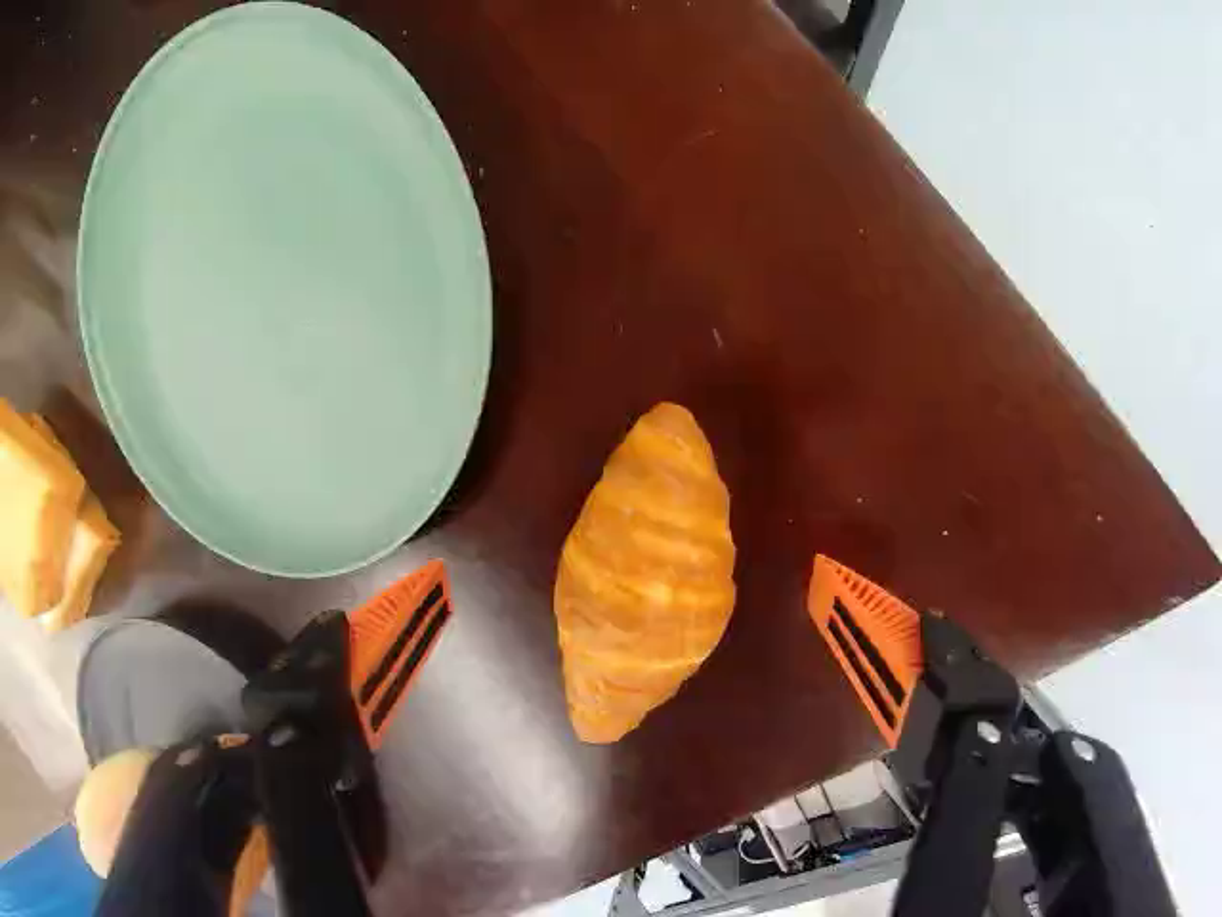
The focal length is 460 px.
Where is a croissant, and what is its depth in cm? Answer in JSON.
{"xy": [650, 566], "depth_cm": 15.4}
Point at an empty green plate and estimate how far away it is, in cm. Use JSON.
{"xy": [285, 287], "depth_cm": 21.4}
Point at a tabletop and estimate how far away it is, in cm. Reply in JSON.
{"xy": [860, 342], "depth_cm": 16.3}
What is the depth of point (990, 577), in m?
0.166
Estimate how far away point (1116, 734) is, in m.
0.828
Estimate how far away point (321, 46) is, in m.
0.178
